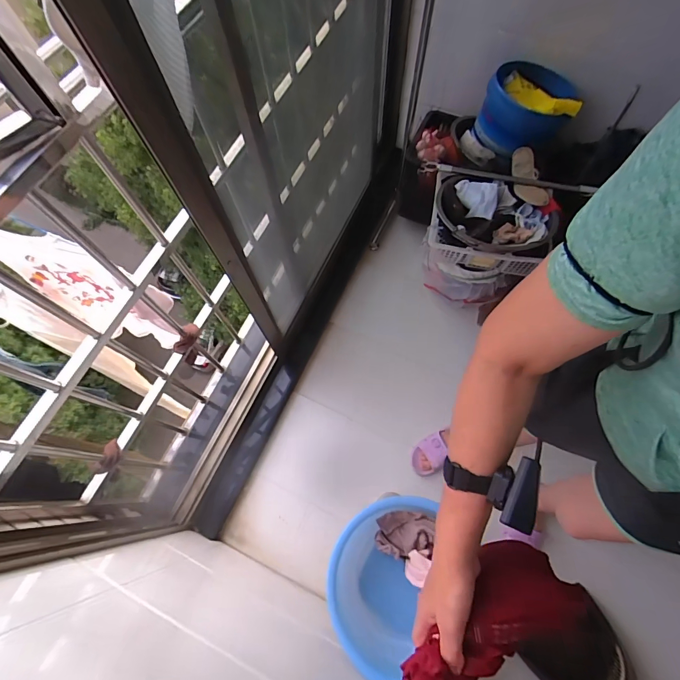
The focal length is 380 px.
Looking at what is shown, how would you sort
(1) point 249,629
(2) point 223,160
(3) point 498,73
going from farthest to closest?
(3) point 498,73 > (2) point 223,160 > (1) point 249,629

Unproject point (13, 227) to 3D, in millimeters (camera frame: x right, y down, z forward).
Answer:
(-740, -256, 865)

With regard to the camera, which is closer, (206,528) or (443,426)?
(206,528)

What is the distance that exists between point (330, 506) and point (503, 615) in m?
0.88

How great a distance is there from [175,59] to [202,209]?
271 mm

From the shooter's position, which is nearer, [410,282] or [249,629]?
[249,629]

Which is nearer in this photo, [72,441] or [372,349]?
[72,441]

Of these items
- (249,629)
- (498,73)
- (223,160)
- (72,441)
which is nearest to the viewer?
(249,629)

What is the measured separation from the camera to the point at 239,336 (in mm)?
1404

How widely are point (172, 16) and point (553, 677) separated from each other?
1.63 metres

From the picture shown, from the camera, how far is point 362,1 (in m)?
1.07

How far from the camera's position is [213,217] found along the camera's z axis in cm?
68.5

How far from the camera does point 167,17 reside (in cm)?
59.6

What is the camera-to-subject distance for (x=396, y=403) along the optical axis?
134.4 cm

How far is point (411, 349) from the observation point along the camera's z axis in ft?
4.51

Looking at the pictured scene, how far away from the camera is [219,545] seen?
1148mm

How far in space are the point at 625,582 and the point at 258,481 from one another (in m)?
1.09

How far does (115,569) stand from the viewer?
825 millimetres

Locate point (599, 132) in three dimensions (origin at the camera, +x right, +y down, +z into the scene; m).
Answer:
(0.824, -0.657, 1.209)

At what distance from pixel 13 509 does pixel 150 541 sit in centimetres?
29.8

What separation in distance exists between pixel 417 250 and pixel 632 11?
0.83 m

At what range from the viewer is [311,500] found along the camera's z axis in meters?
1.22

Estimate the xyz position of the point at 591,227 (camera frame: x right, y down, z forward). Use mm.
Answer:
(163, -73, 247)
